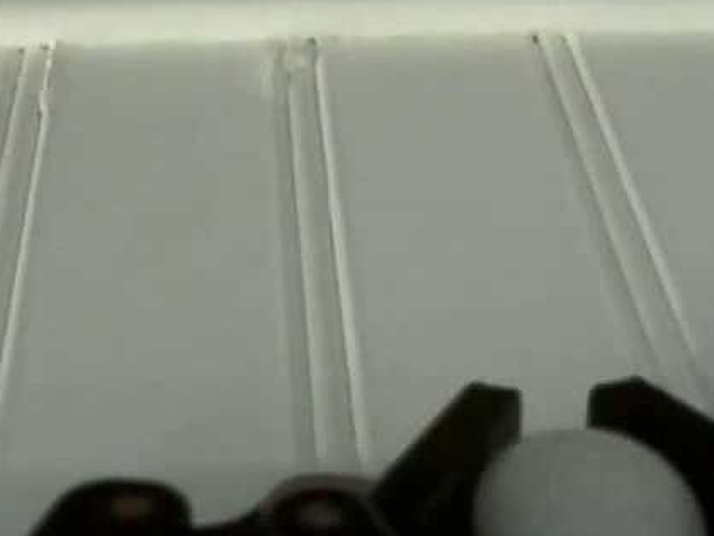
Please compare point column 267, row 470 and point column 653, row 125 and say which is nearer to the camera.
point column 267, row 470

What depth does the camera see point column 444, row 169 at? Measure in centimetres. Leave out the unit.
24.0

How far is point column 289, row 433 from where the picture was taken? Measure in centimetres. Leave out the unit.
18.9

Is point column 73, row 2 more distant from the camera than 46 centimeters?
Nope.

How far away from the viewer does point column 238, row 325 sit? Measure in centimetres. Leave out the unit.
20.6

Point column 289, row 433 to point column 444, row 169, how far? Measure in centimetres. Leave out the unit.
7.2

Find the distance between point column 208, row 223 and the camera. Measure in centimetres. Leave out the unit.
22.5

